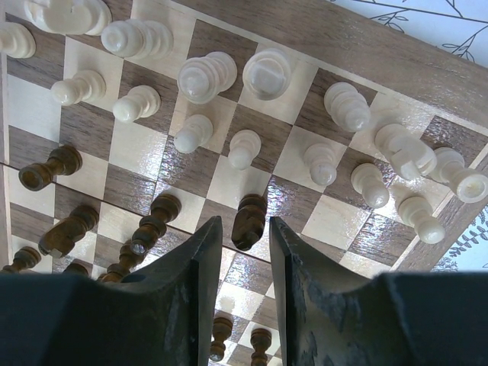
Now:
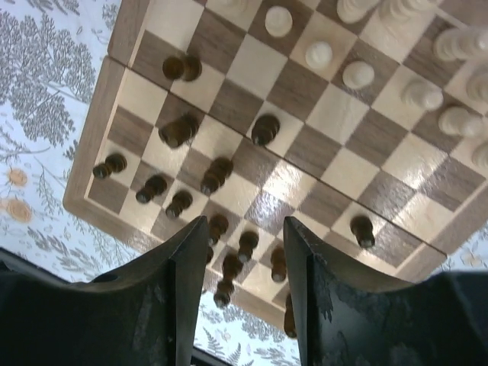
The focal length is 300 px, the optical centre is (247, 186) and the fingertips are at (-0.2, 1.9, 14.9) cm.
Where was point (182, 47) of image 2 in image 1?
[53, 139]
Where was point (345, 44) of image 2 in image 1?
[225, 113]
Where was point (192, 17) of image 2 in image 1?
[53, 107]
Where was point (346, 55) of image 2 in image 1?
[230, 124]
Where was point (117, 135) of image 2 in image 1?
[20, 230]
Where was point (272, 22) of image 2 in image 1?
[137, 101]
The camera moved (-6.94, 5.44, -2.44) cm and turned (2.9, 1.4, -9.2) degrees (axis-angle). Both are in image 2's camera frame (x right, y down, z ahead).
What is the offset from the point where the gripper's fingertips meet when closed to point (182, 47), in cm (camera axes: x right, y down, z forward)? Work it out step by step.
In image 1: (53, 139)
Lens distortion: small
Without the rotation = (53, 139) rotated by (-2.9, -1.4, 9.2) degrees = (53, 123)
Shift in x = 53 - 182 = -129 px
Pixels from centre = 53 - 247 = -194 px
Depth = (focal length · move right - pixels from centre · move ahead) / shift = (300 · (-6.94) - (-194) · (-2.44)) / (-129) = (-2082 - 473.36) / (-129) = -2555.36 / (-129) = 19.8 cm
Right of the camera = (x - centre x) · depth / focal length = (182 - 247) · 19.8 / 300 = -4.3 cm
Down from the camera = (y - centre y) · depth / focal length = (47 - 186) · 19.8 / 300 = -9.2 cm
From the fingertips = (right, down, depth) - fingertips = (-4.3, -9.2, 19.8) - (-0.2, 1.9, 14.9) = (-4.1, -11.1, 4.9) cm
Would the fingertips close on that exact spot? no
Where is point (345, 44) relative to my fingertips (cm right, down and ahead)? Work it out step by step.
In image 1: (225, 113)
Lens distortion: small
Without the rotation = (225, 113) rotated by (-2.9, -1.4, 9.2) degrees = (229, 126)
Shift in x = 229 - 345 = -116 px
Pixels from centre = 229 - 247 = -18 px
Depth = (focal length · move right - pixels from centre · move ahead) / shift = (300 · (-6.94) - (-18) · (-2.44)) / (-116) = (-2082 - 43.92) / (-116) = -2125.92 / (-116) = 18.3 cm
Right of the camera = (x - centre x) · depth / focal length = (345 - 247) · 18.3 / 300 = 6.0 cm
Down from the camera = (y - centre y) · depth / focal length = (44 - 186) · 18.3 / 300 = -8.7 cm
From the fingertips = (right, down, depth) - fingertips = (6.0, -8.7, 18.3) - (-0.2, 1.9, 14.9) = (6.2, -10.6, 3.4) cm
Would the fingertips close on that exact spot? no
